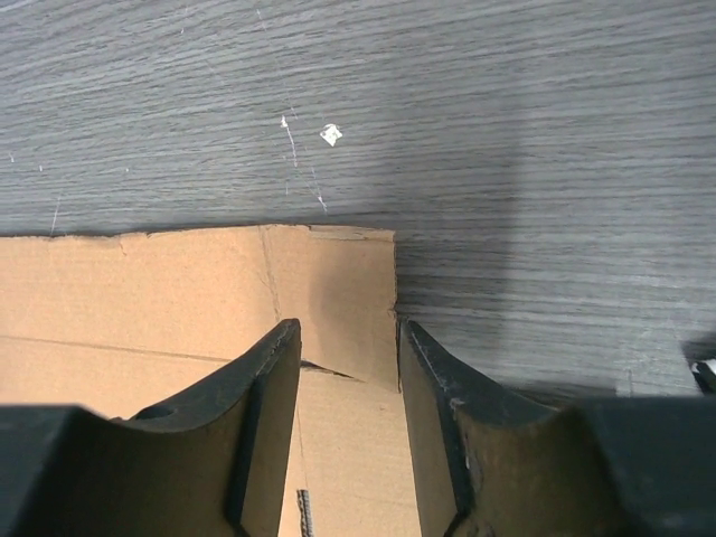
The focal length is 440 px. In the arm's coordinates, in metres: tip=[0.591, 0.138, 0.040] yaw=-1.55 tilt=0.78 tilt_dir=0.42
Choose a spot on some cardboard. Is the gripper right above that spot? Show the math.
Cardboard: at (113, 323)
Spot straight below the gripper: (365, 311)
Error right in the picture ≈ -0.133 m
Error up in the picture ≈ -0.018 m
Picture right, in the arm's axes = (cos(yaw), sin(yaw)) = (cos(-1.55), sin(-1.55)) = (0.021, -1.000)
Picture up, in the arm's axes = (-sin(yaw), cos(yaw)) = (1.000, 0.021)
Move = error right × picture right + error up × picture up = -0.133 × (0.021, -1.000) + (-0.018) × (1.000, 0.021) = (-0.021, 0.133) m
Target = tip + move = (0.591, 0.138) + (-0.021, 0.133) = (0.570, 0.271) m
Length of the move = √((-0.021)² + 0.133²) = 0.135 m
Lined up (within 0.02 m)? 0.135 ≥ 0.02, so no
